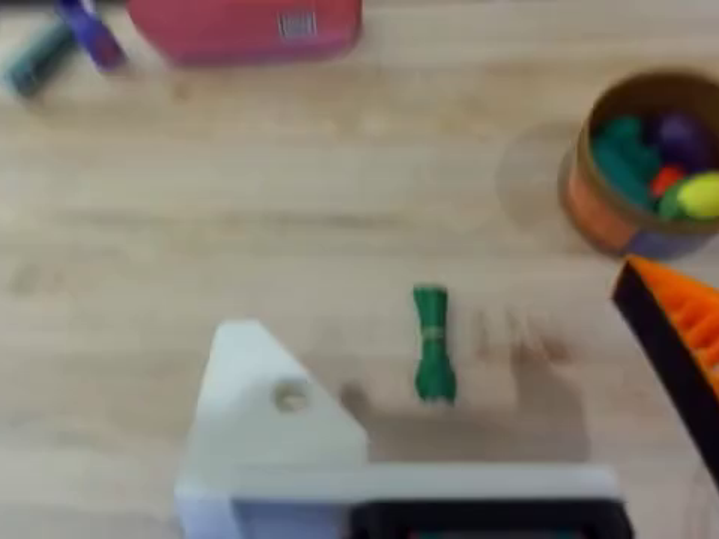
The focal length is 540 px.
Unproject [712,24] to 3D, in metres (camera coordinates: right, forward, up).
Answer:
(0.387, 0.599, 0.268)

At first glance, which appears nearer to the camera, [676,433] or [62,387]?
[676,433]

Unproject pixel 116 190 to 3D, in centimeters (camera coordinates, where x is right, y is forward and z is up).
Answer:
(-24.8, 55.8, 8.0)

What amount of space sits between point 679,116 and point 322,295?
35.5 cm

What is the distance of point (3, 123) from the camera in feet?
2.01

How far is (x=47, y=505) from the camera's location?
17.26 inches

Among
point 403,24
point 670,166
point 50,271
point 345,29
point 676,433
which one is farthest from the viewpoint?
point 403,24

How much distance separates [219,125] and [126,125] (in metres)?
0.10

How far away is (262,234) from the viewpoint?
1.730 feet

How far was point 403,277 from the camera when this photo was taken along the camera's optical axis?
0.50 metres

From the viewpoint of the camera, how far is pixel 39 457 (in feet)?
1.49

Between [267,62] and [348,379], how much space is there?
0.38m

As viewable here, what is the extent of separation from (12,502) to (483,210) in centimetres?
47.6

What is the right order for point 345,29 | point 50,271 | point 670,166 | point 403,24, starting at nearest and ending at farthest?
point 670,166
point 50,271
point 345,29
point 403,24

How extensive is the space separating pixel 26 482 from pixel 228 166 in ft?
1.10

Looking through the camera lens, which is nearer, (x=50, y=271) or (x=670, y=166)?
(x=670, y=166)

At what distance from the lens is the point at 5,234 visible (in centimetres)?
54.4

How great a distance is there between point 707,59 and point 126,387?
66.6 centimetres

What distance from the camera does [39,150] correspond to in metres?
0.59

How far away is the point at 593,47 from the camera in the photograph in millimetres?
599

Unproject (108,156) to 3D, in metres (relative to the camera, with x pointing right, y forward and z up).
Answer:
(-0.265, 0.578, 0.119)

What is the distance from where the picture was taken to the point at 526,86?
22.97 inches

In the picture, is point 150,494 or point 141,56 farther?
point 141,56
